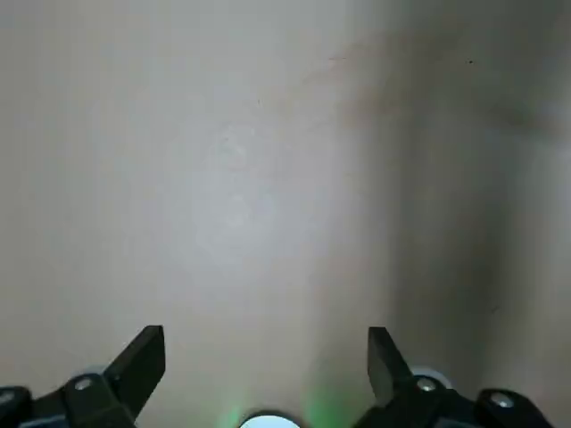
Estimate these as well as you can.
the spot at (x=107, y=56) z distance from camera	504 mm
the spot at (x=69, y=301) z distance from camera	634 mm
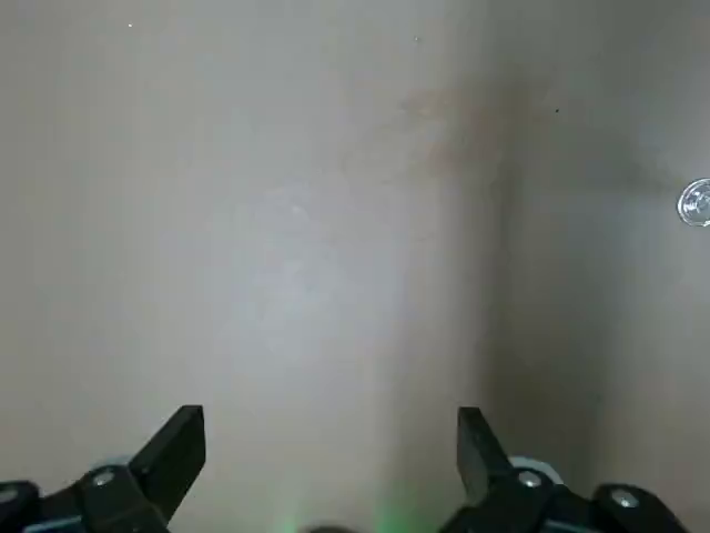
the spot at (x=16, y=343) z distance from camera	647 mm
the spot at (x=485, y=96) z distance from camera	523 mm
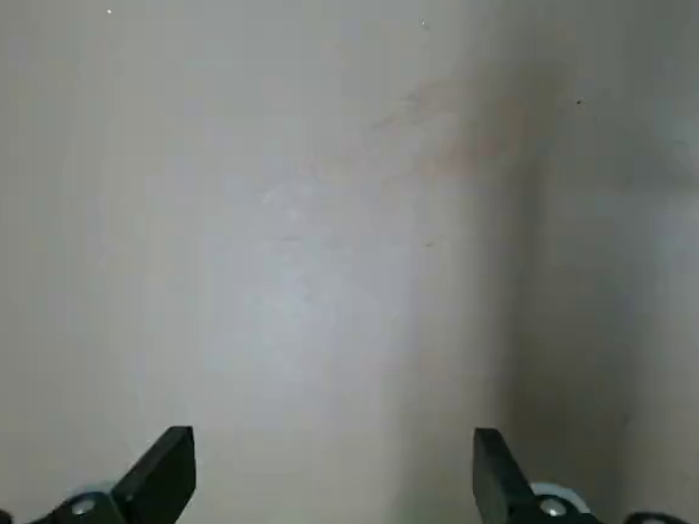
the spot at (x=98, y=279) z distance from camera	619 mm
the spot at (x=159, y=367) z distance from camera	635 mm
